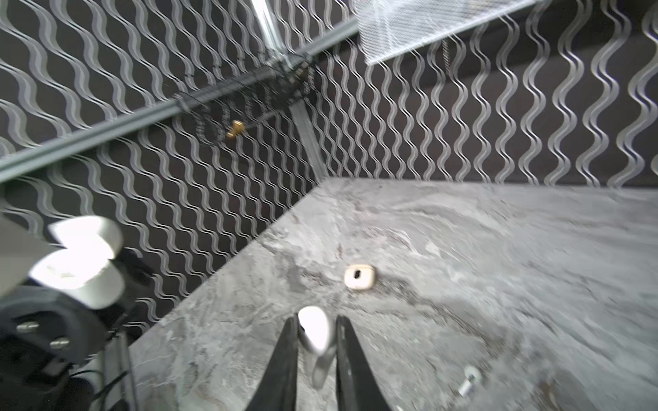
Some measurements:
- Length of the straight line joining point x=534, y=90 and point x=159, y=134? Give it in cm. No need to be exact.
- 80 cm.
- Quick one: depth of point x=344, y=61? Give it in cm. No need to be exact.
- 64 cm.
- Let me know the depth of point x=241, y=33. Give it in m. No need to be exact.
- 0.68 m.
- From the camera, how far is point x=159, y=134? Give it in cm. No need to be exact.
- 56 cm.
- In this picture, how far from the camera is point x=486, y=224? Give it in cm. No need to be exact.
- 42 cm.
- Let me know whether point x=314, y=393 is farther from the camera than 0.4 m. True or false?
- False.
